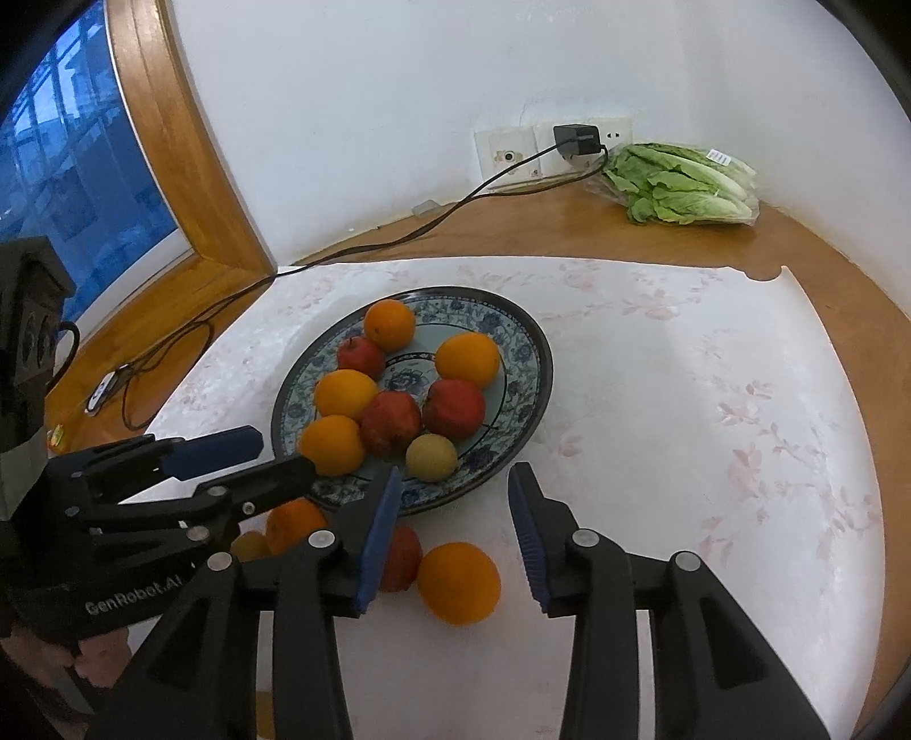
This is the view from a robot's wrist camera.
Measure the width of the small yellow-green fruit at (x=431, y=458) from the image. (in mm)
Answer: 24 mm.
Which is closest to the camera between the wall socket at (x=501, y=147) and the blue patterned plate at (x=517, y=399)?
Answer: The blue patterned plate.
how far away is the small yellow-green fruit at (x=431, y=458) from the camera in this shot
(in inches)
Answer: 6.1 in.
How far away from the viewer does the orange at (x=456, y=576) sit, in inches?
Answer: 4.5 in.
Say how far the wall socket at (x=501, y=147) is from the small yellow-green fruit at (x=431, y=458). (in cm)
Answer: 45.1 cm.
